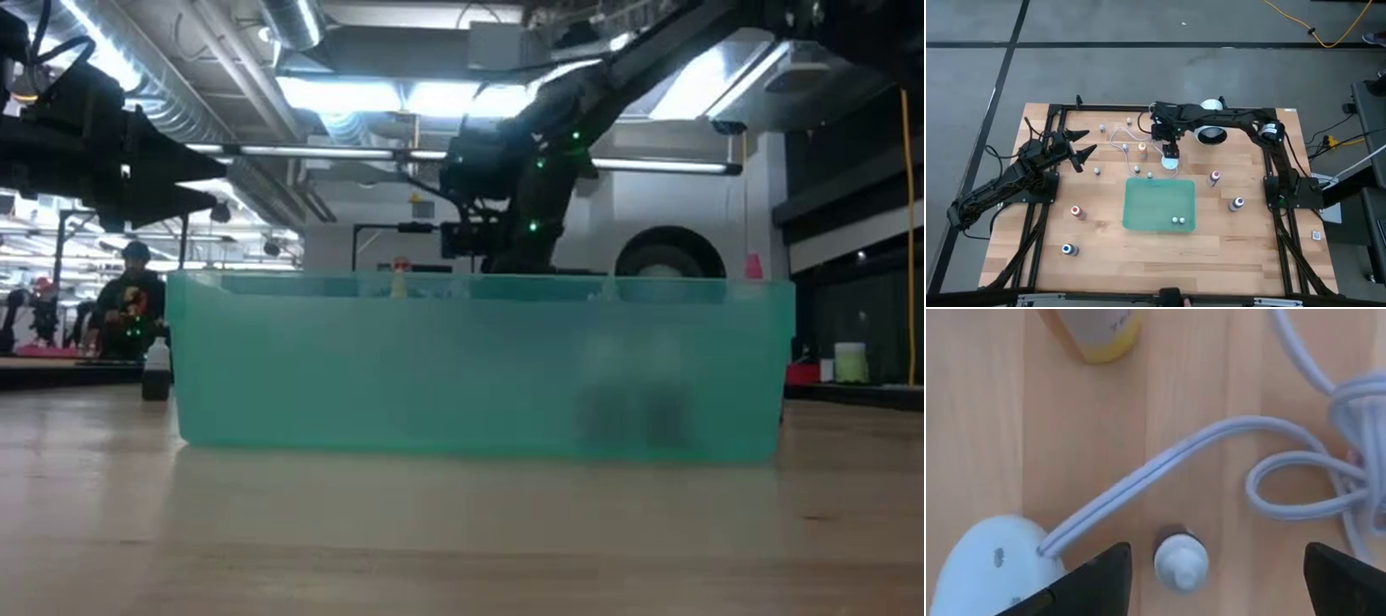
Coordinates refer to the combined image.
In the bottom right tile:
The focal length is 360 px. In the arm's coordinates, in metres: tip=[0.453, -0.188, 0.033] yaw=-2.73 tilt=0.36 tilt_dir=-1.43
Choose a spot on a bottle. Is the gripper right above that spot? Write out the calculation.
Bottle: pixel (1181, 561)
Going straight down, the gripper lands at: (1213, 565)
Error right in the image ≈ -0.010 m
Error up in the image ≈ 0.002 m
Image right, in the arm's axes = (cos(yaw), sin(yaw)) = (cos(-2.73), sin(-2.73)) = (-0.916, -0.400)
Image up, in the arm's axes = (-sin(yaw), cos(yaw)) = (0.400, -0.916)
Move = error right · image right + error up · image up = -0.010 · (-0.916, -0.400) + 0.002 · (0.400, -0.916) = (0.010, 0.002) m
New position = tip + move = (0.453, -0.188) + (0.010, 0.002) = (0.463, -0.186) m
Distance to move = √(0.010² + 0.002²) = 0.010 m
Lined up (within 0.02 m)? 0.010 < 0.02, so yes
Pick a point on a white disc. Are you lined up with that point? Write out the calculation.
White disc: pixel (984, 570)
Going straight down, the gripper lands at: (1213, 565)
Error right in the image ≈ -0.074 m
Error up in the image ≈ -0.004 m
Image right, in the arm's axes = (cos(yaw), sin(yaw)) = (cos(-2.73), sin(-2.73)) = (-0.916, -0.400)
Image up, in the arm's axes = (-sin(yaw), cos(yaw)) = (0.400, -0.916)
Move = error right · image right + error up · image up = -0.074 · (-0.916, -0.400) + (-0.004) · (0.400, -0.916) = (0.066, 0.033) m
New position = tip + move = (0.453, -0.188) + (0.066, 0.033) = (0.519, -0.155) m
Distance to move = √(0.066² + 0.033²) = 0.074 m
Lined up (within 0.02 m)? 0.074 ≥ 0.02, so no
